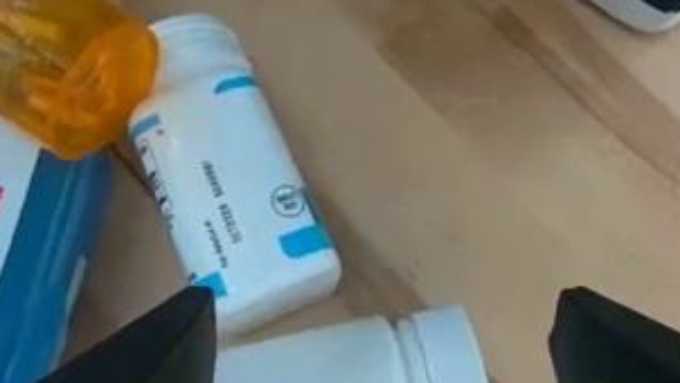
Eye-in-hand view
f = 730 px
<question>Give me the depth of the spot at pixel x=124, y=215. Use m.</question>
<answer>roughly 0.235 m</answer>
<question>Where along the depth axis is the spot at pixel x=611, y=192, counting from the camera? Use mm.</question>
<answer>roughly 232 mm</answer>
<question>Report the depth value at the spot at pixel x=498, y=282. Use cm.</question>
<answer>roughly 22.5 cm</answer>
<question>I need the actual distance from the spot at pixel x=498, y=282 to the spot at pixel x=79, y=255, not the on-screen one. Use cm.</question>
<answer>roughly 12.4 cm</answer>
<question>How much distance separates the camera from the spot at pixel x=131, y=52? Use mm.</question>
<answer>roughly 189 mm</answer>
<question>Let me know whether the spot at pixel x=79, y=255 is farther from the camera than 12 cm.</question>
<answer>yes</answer>
